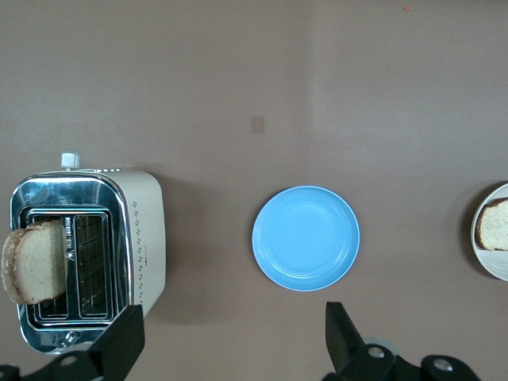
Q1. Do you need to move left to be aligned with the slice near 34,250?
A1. yes

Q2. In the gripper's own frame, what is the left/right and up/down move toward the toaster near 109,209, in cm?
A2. To center the toaster near 109,209 on the tool axis, the gripper moves 17.8cm to the left and 2.2cm up.

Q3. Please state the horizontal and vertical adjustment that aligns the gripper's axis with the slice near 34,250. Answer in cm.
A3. In the tool frame, pointing the fingers straight at the slice near 34,250 calls for a shift of 26.1cm to the left and 2.5cm down.

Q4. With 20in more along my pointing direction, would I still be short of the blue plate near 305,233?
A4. no

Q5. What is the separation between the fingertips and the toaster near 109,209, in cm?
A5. It measures 29.1cm.

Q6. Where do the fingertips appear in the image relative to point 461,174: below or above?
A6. The fingertips appear below point 461,174 in the image.

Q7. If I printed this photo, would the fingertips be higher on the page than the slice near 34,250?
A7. No.

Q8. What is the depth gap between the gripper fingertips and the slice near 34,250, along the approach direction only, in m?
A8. 0.206m along the approach axis.

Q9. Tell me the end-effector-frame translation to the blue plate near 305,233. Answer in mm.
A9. The fingertips will meet the blue plate near 305,233 after a gripper-frame move of 102mm to the right, 49mm down and 412mm forward.

